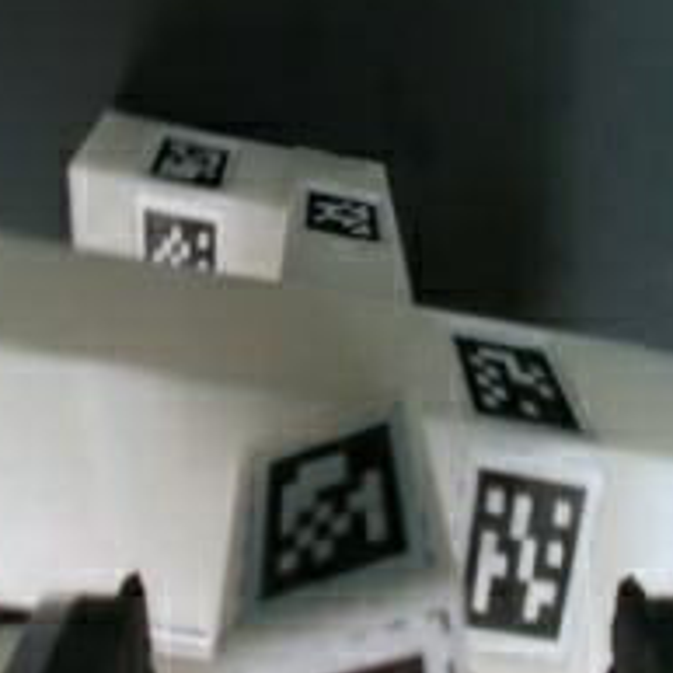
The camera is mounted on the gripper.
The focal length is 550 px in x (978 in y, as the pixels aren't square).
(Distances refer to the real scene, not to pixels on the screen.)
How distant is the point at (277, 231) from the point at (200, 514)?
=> 7.3 cm
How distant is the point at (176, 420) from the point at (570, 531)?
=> 7.5 cm
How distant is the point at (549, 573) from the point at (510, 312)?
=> 10.3 cm
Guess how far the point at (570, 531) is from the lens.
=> 10.5 cm
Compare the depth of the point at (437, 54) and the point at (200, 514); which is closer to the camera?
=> the point at (200, 514)
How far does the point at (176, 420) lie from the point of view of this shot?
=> 10.0 cm
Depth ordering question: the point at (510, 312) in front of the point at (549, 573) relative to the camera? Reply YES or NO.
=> NO
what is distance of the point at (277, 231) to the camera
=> 16.7 cm
